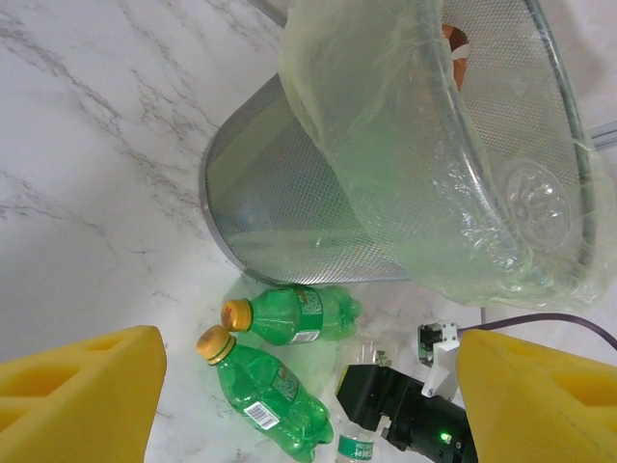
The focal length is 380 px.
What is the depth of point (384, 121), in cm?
18.7
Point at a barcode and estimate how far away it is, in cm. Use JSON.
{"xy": [257, 412], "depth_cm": 32.9}
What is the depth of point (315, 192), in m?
0.262
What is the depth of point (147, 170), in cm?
35.9
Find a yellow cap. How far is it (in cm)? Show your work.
Pixel: (215, 344)
Edge pixels: (204, 355), (227, 331)
Span in pixels = sqrt((227 - 204)^2 + (355 - 331)^2) = 33 px
Actual span ≈ 2.8 cm
Depth = focal length * actual span / span in pixels = 380 * 2.8 / 33 = 32.2 cm
